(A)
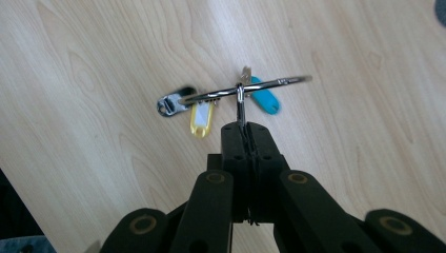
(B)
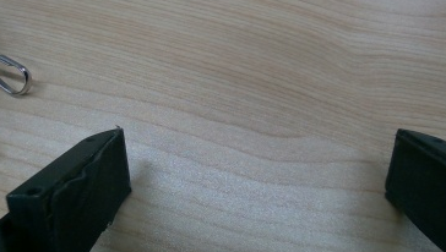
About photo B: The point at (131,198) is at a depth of 0.097 m.
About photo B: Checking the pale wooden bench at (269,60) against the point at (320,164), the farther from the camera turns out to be the pale wooden bench at (269,60).
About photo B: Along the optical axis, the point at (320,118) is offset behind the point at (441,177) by 0.045 m.
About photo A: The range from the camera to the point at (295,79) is 0.241 m.
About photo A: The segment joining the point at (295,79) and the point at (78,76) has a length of 0.227 m.
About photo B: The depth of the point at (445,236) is 0.064 m.
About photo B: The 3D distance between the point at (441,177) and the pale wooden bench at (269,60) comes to 0.080 m.
